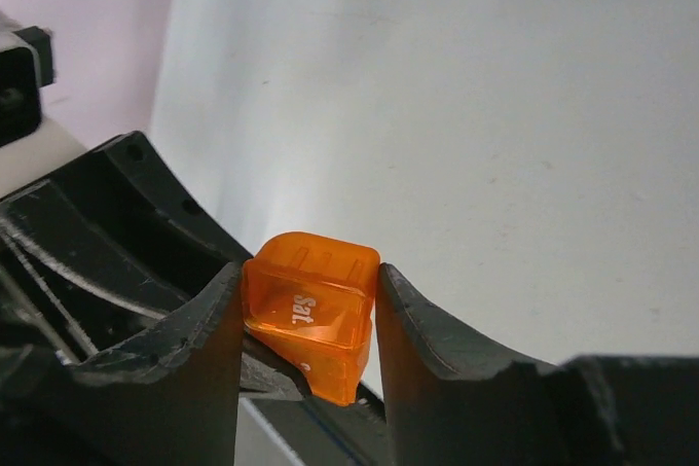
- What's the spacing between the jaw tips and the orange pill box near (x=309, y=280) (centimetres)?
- 1.9 cm.
